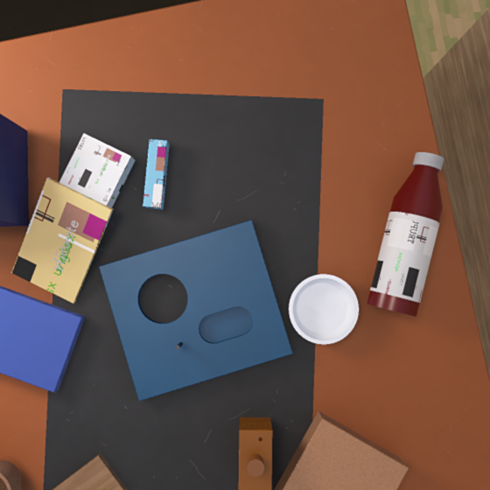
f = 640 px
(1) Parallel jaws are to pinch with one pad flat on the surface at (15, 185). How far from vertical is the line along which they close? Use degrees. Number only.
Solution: 90
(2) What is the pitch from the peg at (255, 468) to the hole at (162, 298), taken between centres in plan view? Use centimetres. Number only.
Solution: 19
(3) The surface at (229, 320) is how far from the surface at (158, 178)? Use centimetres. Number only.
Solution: 17
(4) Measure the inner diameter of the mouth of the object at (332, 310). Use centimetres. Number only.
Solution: 7
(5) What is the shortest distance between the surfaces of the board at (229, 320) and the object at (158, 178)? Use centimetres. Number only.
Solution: 4
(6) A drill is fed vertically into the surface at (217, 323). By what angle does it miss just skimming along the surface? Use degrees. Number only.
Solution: 90
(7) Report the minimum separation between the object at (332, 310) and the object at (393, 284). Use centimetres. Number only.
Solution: 1
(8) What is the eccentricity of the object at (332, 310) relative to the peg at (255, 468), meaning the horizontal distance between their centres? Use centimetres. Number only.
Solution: 17
